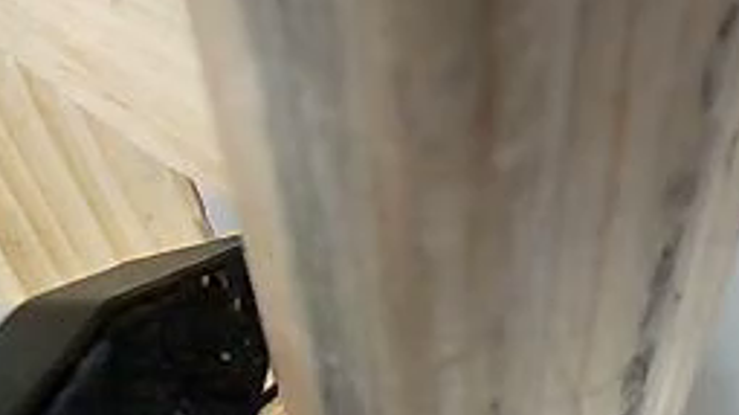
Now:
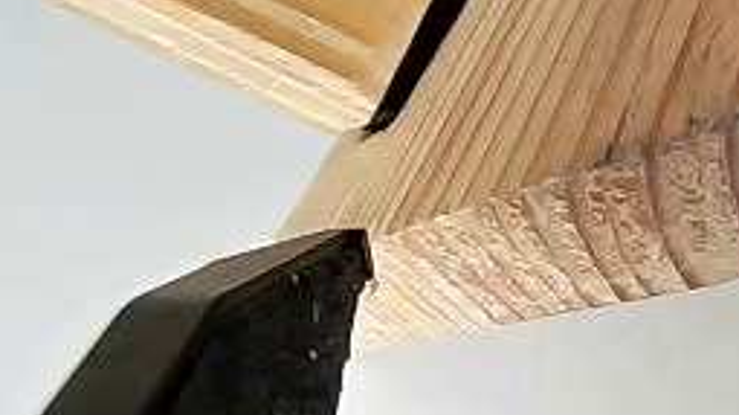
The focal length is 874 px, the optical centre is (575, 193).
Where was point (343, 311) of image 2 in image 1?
on the gripper
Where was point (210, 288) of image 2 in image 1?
on the gripper
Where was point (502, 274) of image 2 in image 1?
out of view
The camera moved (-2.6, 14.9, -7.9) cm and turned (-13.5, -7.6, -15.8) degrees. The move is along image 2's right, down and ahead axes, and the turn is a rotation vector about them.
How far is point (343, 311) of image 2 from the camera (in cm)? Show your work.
In image 1: it moves with the camera, so can't triangulate
Depth: about 9.4 cm
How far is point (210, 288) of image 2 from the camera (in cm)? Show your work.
In image 1: it moves with the camera, so can't triangulate
Depth: about 7.6 cm
